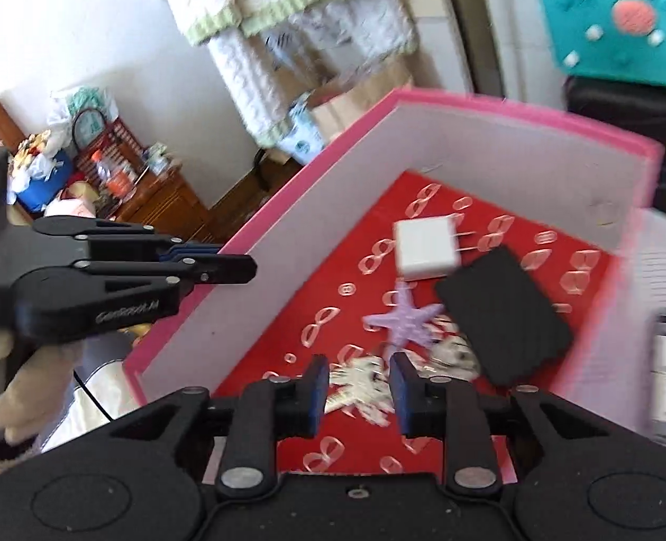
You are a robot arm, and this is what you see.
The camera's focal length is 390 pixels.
1. The keys at (363, 385) is how far from the camera? In centimetres, please. No need to be exact.
25
2. How far does the spot at pixel (357, 129) lie from the point of view of this shot? In centimetres, please. No need to be exact.
28
3. Find which of the spot at pixel (515, 343) and the starfish at (405, 317) lies farther from the camera.
starfish at (405, 317)
4. Now determine: the spot at pixel (557, 19) or the spot at pixel (237, 196), which is farther from the camera?
spot at pixel (237, 196)
